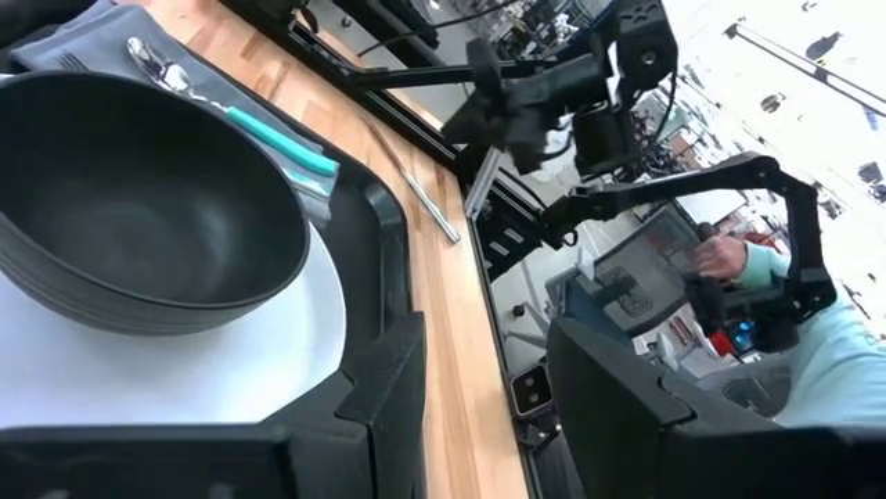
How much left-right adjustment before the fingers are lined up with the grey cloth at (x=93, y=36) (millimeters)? 294 mm to the left.
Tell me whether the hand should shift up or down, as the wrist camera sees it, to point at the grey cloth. Up.
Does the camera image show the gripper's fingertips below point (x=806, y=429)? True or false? False.
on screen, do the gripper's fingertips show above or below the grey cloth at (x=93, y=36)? Below.
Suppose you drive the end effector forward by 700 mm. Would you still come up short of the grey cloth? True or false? False.
